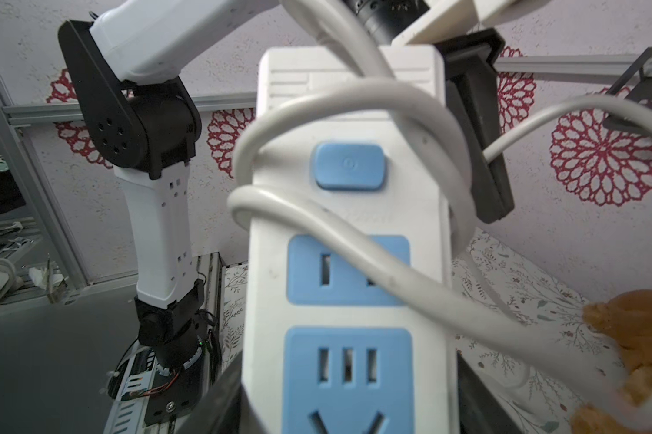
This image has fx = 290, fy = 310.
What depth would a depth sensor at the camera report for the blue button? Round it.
0.08 m
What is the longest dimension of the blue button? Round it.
0.02 m
